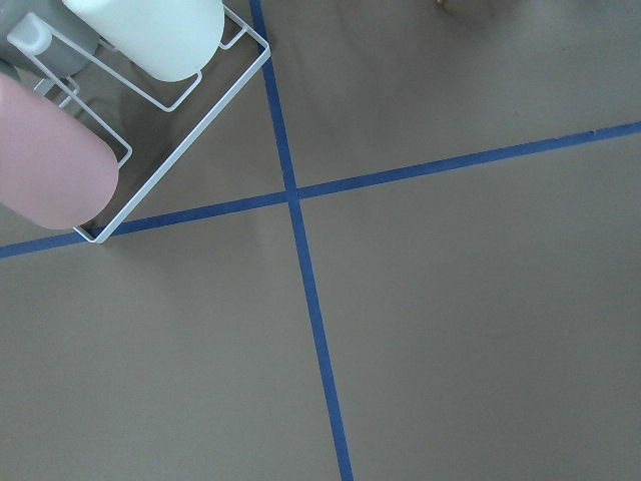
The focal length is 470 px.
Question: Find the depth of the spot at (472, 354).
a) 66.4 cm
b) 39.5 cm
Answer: b

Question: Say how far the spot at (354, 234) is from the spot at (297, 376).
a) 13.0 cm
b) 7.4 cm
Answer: a

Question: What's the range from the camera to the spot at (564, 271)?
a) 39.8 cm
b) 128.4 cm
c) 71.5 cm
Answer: a

